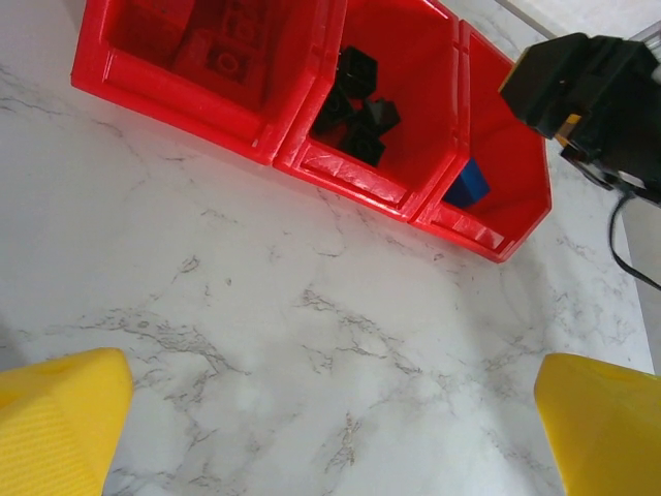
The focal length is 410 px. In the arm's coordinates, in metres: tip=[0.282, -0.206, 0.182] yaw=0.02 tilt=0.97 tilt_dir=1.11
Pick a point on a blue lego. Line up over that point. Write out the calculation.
Blue lego: pixel (467, 187)
Where the gripper would land: (167, 369)
Gap right in the picture ~ 0.232 m
Gap up in the picture ~ 0.161 m
Picture right, in the arm's axes = (cos(yaw), sin(yaw)) = (cos(0.02), sin(0.02)) = (1.000, 0.020)
Picture up, in the arm's axes = (-sin(yaw), cos(yaw)) = (-0.020, 1.000)
Move = gap right * picture right + gap up * picture up = 0.232 * (1.000, 0.020) + 0.161 * (-0.020, 1.000) = (0.229, 0.166) m
New position = tip + move = (0.282, -0.206) + (0.229, 0.166) = (0.511, -0.040) m
Distance to move = sqrt(0.229**2 + 0.166**2) = 0.283 m
Lined up before moving (within 0.02 m)? 0.283 >= 0.02, so no
